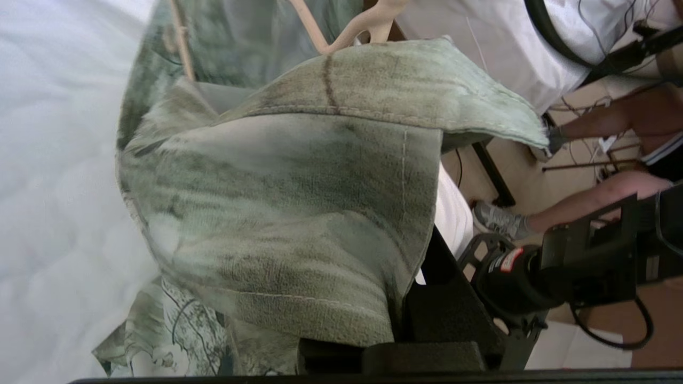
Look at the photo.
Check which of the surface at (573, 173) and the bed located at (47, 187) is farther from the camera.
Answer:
the surface at (573, 173)
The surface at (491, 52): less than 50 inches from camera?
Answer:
yes
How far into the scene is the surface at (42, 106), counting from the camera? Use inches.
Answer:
12.6 inches
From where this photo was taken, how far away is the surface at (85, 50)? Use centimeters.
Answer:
34.5 centimeters
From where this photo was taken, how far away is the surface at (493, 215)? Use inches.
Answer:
55.3 inches
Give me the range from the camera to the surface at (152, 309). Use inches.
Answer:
12.6 inches
